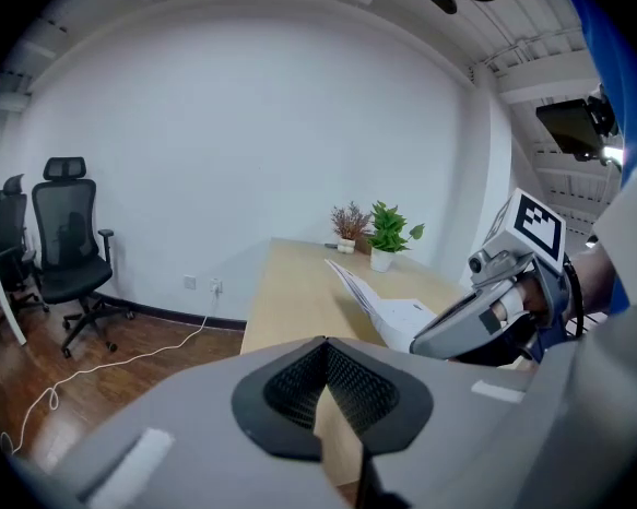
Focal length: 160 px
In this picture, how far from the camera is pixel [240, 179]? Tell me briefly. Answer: Close to 874 millimetres.
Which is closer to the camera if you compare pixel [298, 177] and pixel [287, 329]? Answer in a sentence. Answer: Pixel [287, 329] sits closer.
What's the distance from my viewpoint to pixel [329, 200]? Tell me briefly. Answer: Depth: 1006 millimetres.
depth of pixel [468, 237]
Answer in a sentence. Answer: That's 1126 millimetres.
